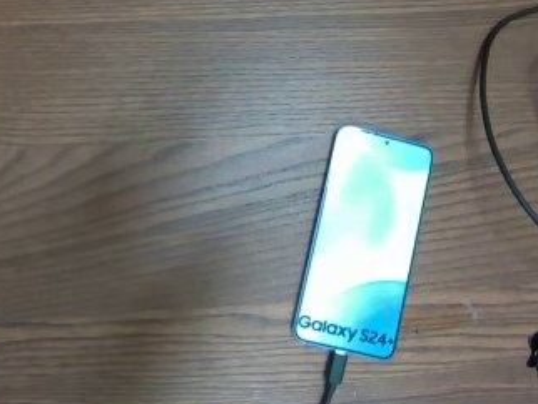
<question>Which side edge of the image, right or left, would the phone at <355, 281> reach if pushed sideways along the longest route out?</question>
<answer>left</answer>
<question>Rotate the picture 90 degrees clockwise: which edge, bottom or top, is the phone at <355, 281> now closer to?</question>
<answer>bottom</answer>
